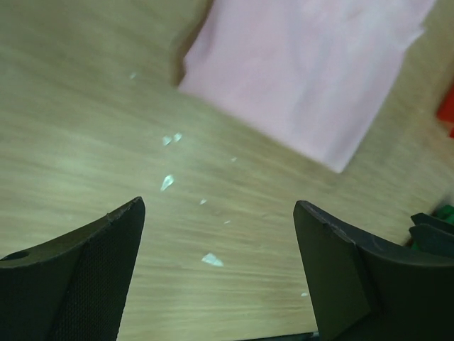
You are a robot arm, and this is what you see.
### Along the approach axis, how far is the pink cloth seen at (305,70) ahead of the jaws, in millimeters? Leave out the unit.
147

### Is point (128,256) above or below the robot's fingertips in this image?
below

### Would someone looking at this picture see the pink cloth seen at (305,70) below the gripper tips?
no

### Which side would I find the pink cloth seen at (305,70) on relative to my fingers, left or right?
right

